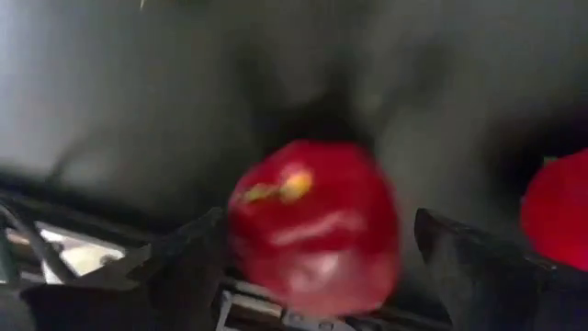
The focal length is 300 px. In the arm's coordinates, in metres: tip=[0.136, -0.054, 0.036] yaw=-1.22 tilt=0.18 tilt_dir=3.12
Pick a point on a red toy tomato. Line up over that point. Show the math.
Red toy tomato: pixel (313, 211)
Going straight down, the gripper lands at: (324, 220)
Error right in the picture ≈ -0.003 m
Error up in the picture ≈ 0.002 m
Picture right, in the arm's axes = (cos(yaw), sin(yaw)) = (cos(-1.22), sin(-1.22)) = (0.344, -0.939)
Picture up, in the arm's axes = (-sin(yaw), cos(yaw)) = (0.939, 0.344)
Move = error right × picture right + error up × picture up = -0.003 × (0.344, -0.939) + 0.002 × (0.939, 0.344) = (0.001, 0.004) m
New position = tip + move = (0.136, -0.054) + (0.001, 0.004) = (0.137, -0.050) m
Length of the move = √(0.001² + 0.004²) = 0.004 m
Lined up before moving (within 0.02 m)? 0.004 < 0.02, so yes
